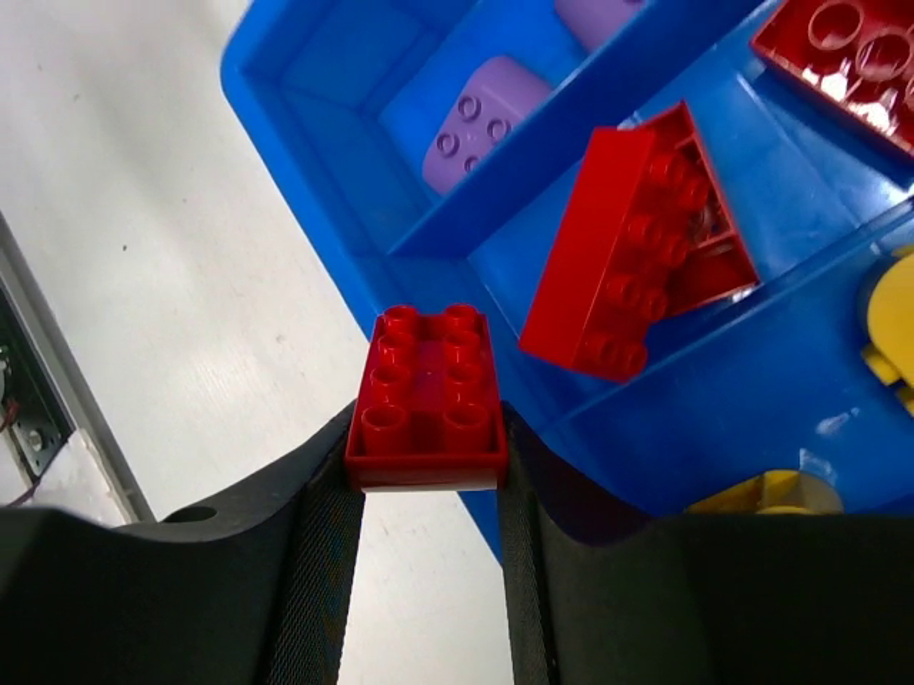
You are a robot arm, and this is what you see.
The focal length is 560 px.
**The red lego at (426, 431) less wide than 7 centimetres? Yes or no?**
Yes.

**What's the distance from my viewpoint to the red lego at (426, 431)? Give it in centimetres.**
Approx. 11.8 centimetres.

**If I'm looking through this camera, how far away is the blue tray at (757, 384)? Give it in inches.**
Approx. 7.8 inches.

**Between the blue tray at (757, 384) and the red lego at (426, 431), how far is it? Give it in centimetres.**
Approx. 14.0 centimetres.

